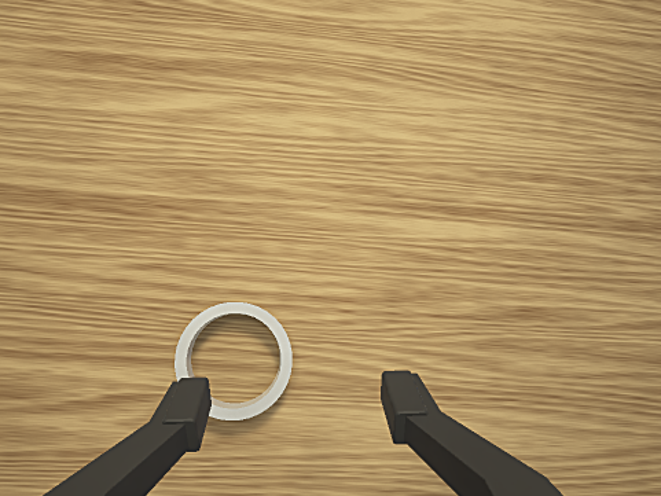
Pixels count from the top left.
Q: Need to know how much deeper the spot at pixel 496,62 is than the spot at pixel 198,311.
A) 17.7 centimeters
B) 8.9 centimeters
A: B
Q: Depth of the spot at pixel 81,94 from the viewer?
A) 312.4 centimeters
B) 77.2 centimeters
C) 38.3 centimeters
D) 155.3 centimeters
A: C
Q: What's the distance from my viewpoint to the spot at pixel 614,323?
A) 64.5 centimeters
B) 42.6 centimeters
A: B
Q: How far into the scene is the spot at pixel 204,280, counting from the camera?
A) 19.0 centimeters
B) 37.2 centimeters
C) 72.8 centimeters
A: B
